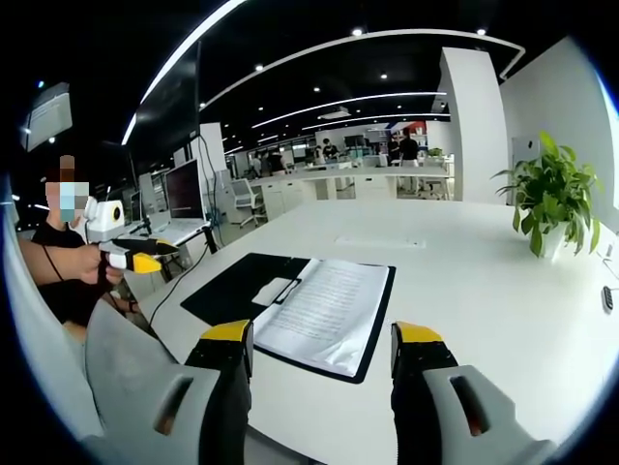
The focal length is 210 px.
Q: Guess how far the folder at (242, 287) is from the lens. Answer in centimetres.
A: 49.8
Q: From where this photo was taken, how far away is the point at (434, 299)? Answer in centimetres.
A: 34.9
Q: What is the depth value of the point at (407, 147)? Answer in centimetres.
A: 400.6
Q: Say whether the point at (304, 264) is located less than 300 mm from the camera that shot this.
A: no
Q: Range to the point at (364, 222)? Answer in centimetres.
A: 81.9
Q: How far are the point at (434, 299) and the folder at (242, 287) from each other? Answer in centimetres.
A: 45.7
